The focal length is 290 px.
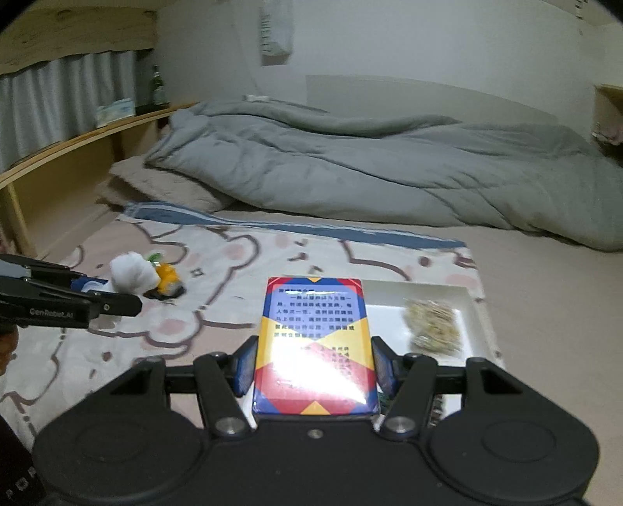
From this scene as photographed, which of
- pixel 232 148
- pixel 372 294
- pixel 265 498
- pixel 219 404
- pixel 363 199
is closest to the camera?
pixel 265 498

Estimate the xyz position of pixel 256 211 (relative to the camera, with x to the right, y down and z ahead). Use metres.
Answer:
(-0.183, -0.173, 0.838)

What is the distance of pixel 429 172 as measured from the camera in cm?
72.2

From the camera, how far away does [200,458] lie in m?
0.044

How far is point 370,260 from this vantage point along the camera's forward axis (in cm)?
56.9

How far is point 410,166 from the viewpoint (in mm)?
741

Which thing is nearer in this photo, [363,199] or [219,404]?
[219,404]

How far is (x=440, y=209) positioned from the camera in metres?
0.718

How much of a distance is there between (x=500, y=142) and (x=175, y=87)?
1.536m

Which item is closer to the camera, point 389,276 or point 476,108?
point 389,276

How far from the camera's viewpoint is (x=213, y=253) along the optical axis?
0.609 meters

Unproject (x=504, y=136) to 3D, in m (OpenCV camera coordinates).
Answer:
(0.679, -0.486, 0.810)

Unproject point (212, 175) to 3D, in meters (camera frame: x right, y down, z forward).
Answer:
(-0.308, -0.275, 0.776)

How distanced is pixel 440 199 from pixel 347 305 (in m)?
0.691

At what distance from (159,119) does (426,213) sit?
3.757 feet

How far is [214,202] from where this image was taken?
2.746 feet

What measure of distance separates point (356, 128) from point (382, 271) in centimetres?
64.4

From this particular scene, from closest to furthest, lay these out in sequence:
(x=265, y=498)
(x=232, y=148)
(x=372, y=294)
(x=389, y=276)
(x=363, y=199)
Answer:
(x=265, y=498)
(x=372, y=294)
(x=389, y=276)
(x=363, y=199)
(x=232, y=148)

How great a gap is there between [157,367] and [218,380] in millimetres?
22

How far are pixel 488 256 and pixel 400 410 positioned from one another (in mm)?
670

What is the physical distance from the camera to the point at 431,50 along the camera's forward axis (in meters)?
0.877

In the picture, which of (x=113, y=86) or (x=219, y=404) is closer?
(x=219, y=404)

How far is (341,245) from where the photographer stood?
601 mm
